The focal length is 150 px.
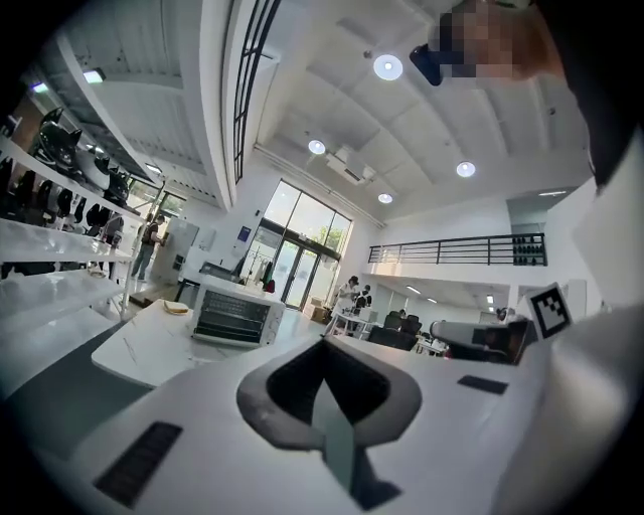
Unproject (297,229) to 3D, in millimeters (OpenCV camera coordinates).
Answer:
(-844, -1174, 5563)

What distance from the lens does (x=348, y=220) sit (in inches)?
259.27

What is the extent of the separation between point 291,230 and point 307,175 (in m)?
2.109

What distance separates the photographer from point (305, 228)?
5722 mm

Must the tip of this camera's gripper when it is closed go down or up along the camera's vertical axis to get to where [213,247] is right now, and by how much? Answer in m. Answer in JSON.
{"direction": "up", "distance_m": 0.458}

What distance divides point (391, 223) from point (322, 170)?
371.1cm

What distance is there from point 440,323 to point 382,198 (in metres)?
5.966

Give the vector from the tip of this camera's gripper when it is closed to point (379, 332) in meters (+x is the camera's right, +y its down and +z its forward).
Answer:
(0.579, 0.647, 1.249)

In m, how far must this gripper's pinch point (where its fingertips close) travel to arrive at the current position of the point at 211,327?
0.793

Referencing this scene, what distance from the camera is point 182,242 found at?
3366 millimetres

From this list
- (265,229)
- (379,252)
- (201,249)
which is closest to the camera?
(201,249)

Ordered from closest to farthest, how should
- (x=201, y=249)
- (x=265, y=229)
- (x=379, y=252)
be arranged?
1. (x=201, y=249)
2. (x=265, y=229)
3. (x=379, y=252)

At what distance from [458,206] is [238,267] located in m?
7.521

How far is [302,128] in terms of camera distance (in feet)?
13.427

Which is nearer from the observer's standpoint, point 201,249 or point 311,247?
point 201,249

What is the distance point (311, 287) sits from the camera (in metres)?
5.810

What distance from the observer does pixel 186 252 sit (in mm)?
3430

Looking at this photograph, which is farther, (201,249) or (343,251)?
(343,251)

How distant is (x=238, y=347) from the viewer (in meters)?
0.644

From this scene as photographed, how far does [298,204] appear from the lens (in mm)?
5583

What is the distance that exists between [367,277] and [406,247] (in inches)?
82.38

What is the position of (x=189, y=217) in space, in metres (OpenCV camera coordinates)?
(-3.942, -1.322, 3.686)

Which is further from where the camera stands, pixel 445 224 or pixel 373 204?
pixel 373 204

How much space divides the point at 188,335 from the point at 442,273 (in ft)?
17.957

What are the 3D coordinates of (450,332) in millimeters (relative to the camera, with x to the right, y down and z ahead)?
(164, 90, 146)

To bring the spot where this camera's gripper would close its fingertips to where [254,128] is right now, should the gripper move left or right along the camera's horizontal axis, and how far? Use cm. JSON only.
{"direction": "left", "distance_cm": 184.4}

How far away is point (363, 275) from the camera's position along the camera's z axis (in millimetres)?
6479
